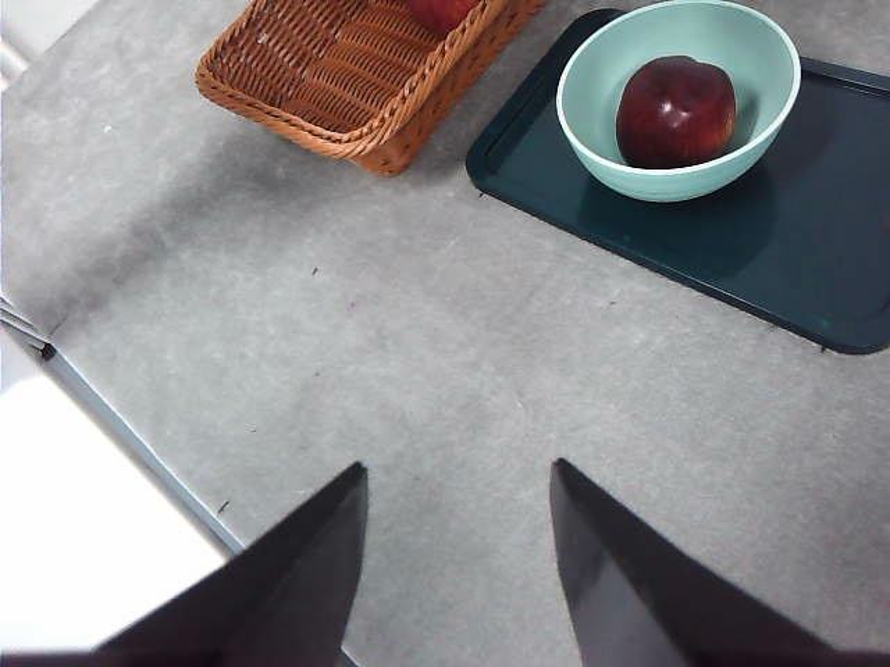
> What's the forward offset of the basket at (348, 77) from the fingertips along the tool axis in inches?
Roughly 16.6 inches.
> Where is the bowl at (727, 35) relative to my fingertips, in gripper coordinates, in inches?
5.9 inches right, then 3.9 inches up, then 10.9 inches forward.
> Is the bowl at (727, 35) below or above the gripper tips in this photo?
Above.
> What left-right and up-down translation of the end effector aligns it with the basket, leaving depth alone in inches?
3.3 inches left, then 3.1 inches up.
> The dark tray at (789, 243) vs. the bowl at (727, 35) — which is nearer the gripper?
The dark tray.
